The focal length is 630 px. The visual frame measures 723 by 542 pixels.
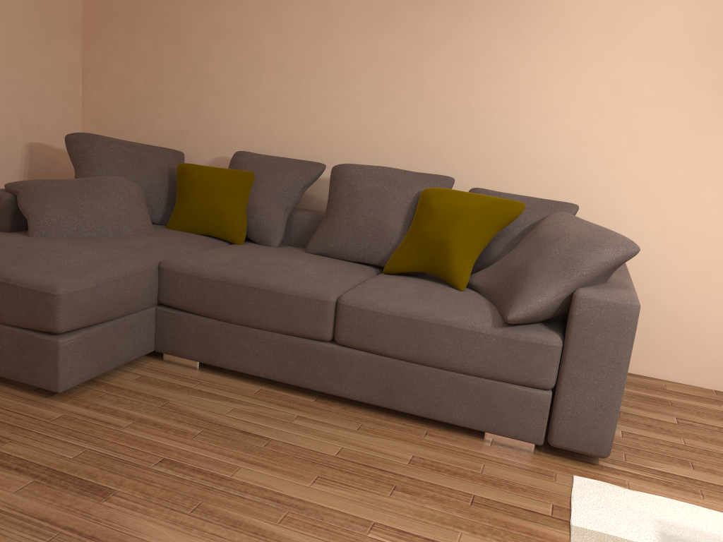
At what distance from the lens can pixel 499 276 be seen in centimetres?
298

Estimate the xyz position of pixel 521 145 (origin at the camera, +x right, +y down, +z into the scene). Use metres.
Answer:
(1.00, -0.78, 3.92)

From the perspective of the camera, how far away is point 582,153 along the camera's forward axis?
12.5 feet

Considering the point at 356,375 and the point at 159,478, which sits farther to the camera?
the point at 356,375

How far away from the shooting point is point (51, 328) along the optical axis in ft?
8.82

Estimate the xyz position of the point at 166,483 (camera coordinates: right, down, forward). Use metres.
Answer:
(-0.70, 0.76, 2.25)

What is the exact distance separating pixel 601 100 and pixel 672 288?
47.3 inches

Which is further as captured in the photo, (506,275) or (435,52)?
(435,52)

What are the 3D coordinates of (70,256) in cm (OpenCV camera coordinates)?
(-139, -7, 300)

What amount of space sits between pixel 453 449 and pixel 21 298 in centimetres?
198

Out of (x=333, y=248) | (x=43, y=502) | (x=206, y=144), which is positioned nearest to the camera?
(x=43, y=502)

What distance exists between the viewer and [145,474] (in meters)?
2.29

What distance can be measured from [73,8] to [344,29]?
2.19 meters

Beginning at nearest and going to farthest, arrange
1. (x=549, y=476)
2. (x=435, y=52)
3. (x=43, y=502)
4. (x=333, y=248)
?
(x=43, y=502) → (x=549, y=476) → (x=333, y=248) → (x=435, y=52)

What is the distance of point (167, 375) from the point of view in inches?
125

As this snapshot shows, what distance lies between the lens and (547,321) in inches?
111

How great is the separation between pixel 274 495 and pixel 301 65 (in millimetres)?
3032

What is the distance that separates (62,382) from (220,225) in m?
1.44

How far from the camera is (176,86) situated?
4.67 metres

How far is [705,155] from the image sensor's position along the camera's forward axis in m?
3.59

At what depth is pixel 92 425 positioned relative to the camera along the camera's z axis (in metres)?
2.60

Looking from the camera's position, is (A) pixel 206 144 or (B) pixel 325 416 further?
(A) pixel 206 144

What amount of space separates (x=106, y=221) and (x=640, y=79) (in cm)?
315
